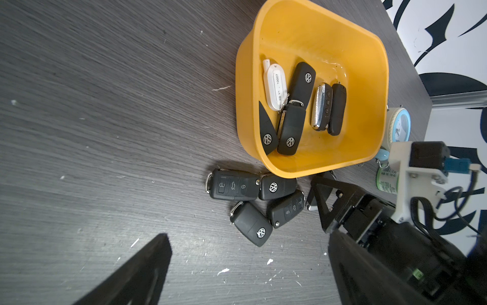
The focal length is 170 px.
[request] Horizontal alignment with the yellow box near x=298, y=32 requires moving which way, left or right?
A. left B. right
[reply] B
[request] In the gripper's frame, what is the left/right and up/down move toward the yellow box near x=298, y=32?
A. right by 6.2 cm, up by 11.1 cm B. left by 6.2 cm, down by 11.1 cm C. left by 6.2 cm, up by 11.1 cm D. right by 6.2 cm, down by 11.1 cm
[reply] A
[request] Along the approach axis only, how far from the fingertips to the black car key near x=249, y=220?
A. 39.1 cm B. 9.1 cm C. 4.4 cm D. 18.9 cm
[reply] B
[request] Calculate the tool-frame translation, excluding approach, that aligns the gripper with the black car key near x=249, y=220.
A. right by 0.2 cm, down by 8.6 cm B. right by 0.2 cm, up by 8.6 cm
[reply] A
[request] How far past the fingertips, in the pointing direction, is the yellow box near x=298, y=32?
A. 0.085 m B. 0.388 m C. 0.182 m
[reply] C
